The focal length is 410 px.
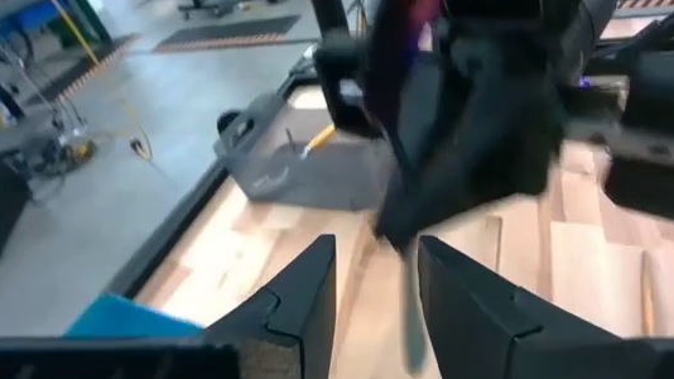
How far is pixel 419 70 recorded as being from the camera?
180mm

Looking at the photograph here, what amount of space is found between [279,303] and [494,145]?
4.84 inches

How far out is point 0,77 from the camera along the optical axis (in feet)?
9.99

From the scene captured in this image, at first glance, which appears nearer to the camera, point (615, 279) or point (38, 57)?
point (615, 279)

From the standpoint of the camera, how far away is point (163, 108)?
9.539ft

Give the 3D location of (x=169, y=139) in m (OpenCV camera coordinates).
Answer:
(-1.038, -0.310, 2.537)

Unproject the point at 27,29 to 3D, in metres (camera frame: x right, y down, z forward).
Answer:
(-2.643, -1.363, 3.445)

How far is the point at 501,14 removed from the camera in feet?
0.56

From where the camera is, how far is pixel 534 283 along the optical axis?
34.9 centimetres

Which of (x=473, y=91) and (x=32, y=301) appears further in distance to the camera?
(x=32, y=301)

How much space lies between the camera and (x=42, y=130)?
2.90 m

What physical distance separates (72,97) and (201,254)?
372.7 cm

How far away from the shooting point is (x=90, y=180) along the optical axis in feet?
7.87

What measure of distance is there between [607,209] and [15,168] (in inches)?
125.96

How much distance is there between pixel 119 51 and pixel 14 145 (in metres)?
1.81

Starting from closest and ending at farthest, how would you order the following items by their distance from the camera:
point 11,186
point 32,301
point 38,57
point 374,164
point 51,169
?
point 374,164 → point 32,301 → point 11,186 → point 51,169 → point 38,57

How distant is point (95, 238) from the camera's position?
197.7 cm

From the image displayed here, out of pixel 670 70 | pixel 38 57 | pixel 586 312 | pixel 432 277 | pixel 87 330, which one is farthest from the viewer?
pixel 38 57

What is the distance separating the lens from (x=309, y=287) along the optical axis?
2.95 inches

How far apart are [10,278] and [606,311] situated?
235.2 cm

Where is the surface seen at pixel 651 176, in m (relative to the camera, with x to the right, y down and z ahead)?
(0.122, -0.005, 0.156)

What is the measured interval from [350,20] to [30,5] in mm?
3221

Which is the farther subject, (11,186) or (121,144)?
(121,144)
